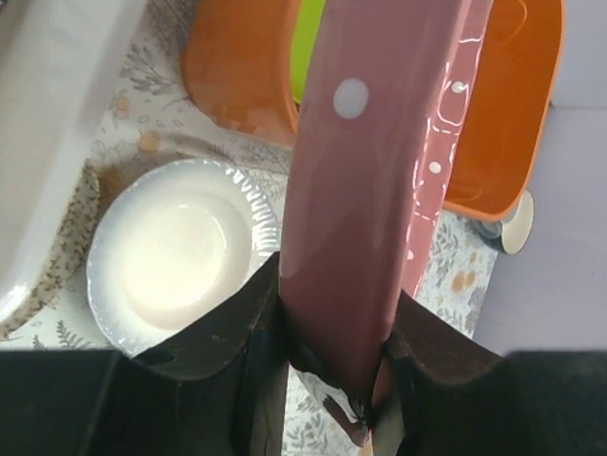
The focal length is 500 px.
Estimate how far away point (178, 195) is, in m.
0.42
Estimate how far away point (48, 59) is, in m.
0.25
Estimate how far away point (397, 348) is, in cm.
8.0
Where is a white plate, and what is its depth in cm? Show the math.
Pixel: (190, 231)
Opposite edges: (90, 303), (257, 186)
Span in the image = sqrt((257 - 90)**2 + (303 - 186)**2) = 204 px
Physical span ~ 17.0 cm
Distance = focal length * physical span / span in the image = 500 * 17.0 / 204 = 41.7 cm
